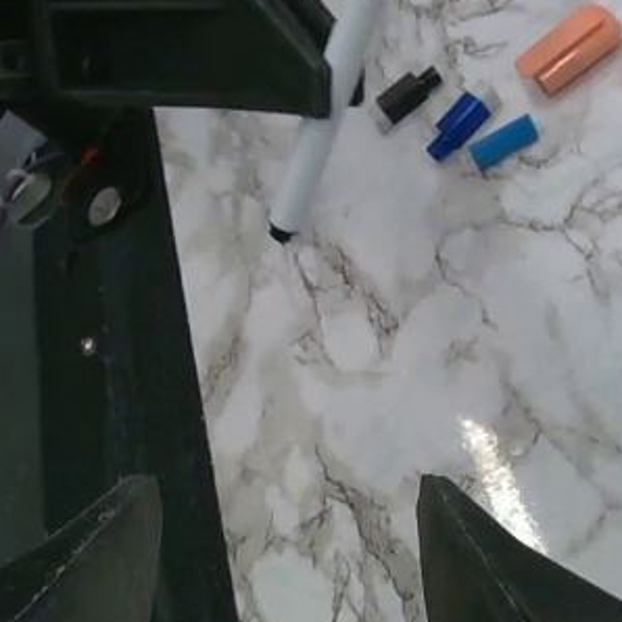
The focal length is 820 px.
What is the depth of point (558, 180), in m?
0.36
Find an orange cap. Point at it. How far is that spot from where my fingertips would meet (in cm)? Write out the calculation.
Where the fingertips would meet: at (287, 499), depth ≈ 14.9 cm
Orange cap: at (587, 36), depth ≈ 35.5 cm
Ahead = object depth - fingertip depth = 35.5 - 14.9 = 20.6 cm
Right of the fingertips ≈ 12.3 cm
Down from the fingertips ≈ -17.4 cm
Total distance = √(ahead² + right² + down²) = √(20.6² + 12.3² + (-17.4)²) = 29.6 cm
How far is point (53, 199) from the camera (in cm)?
59.3
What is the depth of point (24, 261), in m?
0.59
